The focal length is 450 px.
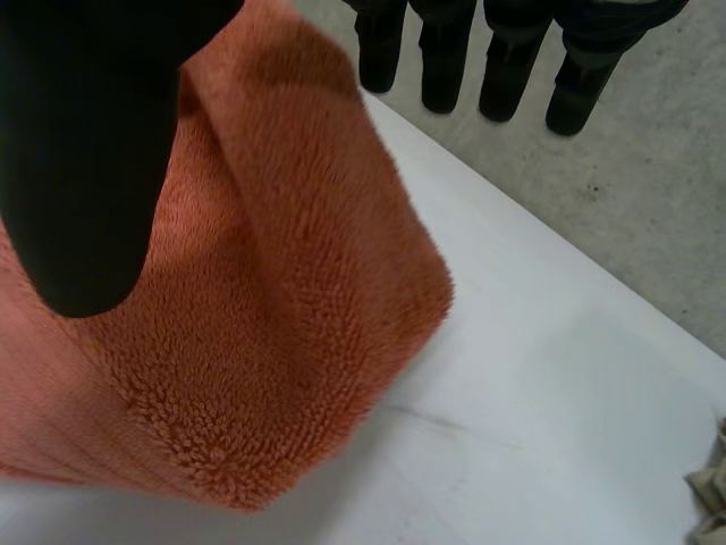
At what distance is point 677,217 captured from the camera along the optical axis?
55.9 centimetres

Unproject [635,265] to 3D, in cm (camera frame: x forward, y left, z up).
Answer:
(59.7, -37.2, 0.5)

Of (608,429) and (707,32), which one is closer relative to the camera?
(608,429)

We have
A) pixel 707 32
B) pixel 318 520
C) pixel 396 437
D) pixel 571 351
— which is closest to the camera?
pixel 318 520

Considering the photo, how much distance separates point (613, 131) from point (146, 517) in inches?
25.35

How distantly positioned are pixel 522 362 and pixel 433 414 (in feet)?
0.347

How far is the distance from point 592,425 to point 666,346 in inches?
10.72

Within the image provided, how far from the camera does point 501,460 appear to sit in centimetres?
21.7

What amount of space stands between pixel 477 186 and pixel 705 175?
0.268m

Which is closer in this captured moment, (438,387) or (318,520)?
(318,520)

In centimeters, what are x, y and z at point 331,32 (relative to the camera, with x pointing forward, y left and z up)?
(75.6, 4.6, 40.2)

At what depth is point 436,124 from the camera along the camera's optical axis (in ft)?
2.289

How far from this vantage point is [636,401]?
1.106ft

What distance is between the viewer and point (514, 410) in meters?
0.252

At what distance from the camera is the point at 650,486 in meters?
0.260

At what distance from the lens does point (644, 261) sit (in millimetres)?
590

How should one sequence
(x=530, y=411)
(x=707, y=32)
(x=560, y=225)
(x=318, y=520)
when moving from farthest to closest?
(x=560, y=225)
(x=707, y=32)
(x=530, y=411)
(x=318, y=520)

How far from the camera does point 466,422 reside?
22.6cm

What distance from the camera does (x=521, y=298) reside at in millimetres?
377

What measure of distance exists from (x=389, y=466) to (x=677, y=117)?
578 millimetres

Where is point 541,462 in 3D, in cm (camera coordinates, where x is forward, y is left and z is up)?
(23.0, -9.5, -10.0)

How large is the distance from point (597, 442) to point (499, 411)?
7.5 centimetres
